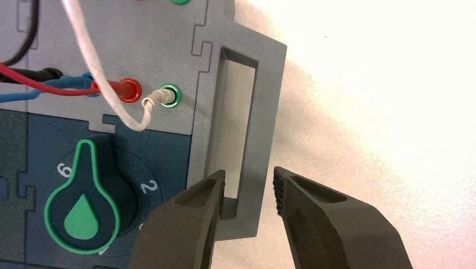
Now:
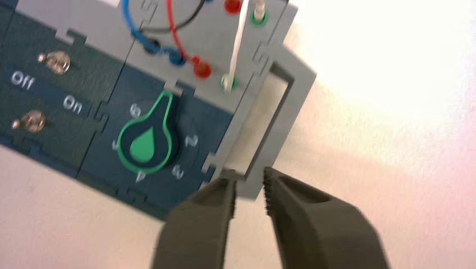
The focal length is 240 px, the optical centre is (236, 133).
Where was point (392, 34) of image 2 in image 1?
[459, 131]
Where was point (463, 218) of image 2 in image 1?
out of view
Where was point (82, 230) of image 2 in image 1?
out of view
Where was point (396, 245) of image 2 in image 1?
out of view
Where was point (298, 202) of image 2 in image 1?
on the gripper
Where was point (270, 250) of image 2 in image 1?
out of view
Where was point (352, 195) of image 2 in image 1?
out of view
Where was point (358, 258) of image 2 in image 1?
on the gripper
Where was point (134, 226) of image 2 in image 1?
out of view
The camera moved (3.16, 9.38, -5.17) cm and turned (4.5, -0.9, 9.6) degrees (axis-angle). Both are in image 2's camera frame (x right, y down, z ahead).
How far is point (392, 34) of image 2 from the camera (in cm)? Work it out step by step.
In image 1: (459, 131)
Lens distortion: small
With the camera's turn undone = (459, 131) rotated by (-4.5, 0.9, -9.6) degrees = (463, 112)
Disparity in y = 112 - 34 = 78 px
Pixels from centre = 112 - 133 = -21 px
Depth = (focal length * move down - pixels from centre * move ahead) / disparity = (240 * 9.38 - (-21) * (-5.17)) / 78 = (2251.2 - 108.57) / 78 = 2142.63 / 78 = 27.5 cm
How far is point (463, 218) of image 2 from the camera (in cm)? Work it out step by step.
In image 1: out of view, so can't triangulate
Depth ~ 28.5 cm
